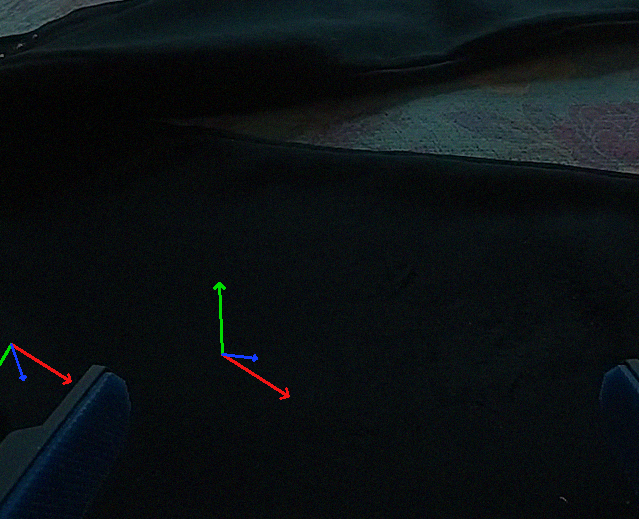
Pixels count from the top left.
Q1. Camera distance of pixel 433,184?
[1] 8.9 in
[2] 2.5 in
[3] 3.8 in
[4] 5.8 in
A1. 1

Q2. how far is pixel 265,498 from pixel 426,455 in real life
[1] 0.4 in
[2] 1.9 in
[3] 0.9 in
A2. 2

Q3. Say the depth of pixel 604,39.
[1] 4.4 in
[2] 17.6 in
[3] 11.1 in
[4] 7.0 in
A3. 3

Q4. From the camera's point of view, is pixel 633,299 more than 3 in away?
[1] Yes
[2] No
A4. 1

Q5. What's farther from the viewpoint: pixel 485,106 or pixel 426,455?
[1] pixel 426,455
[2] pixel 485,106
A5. 2

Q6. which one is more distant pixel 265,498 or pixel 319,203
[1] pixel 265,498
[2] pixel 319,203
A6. 2

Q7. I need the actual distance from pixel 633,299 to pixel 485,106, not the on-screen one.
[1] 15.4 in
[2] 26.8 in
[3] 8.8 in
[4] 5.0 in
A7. 4

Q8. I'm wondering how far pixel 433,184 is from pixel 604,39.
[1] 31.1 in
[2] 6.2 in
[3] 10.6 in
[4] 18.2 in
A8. 2

